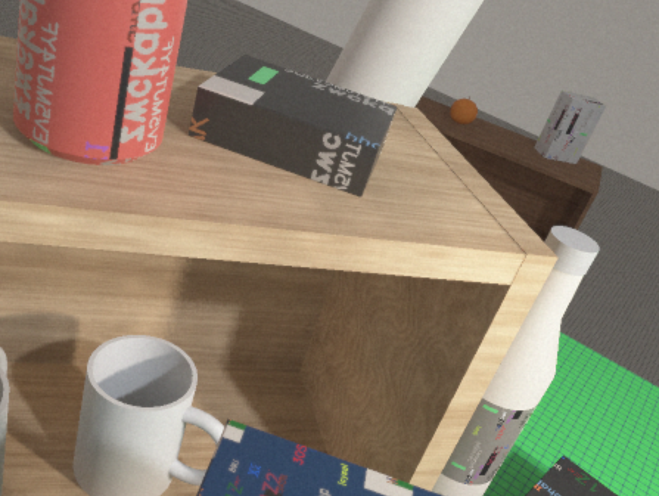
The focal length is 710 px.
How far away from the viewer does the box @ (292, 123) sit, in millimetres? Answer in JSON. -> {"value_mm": 329}
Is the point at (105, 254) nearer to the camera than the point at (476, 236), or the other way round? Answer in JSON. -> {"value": "point at (476, 236)"}
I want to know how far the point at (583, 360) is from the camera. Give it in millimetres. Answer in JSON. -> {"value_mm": 776}
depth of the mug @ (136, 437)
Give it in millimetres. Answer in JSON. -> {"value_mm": 405}
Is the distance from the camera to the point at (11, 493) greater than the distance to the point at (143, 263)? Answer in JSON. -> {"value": false}
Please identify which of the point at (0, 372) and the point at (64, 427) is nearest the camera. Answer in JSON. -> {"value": "point at (0, 372)"}
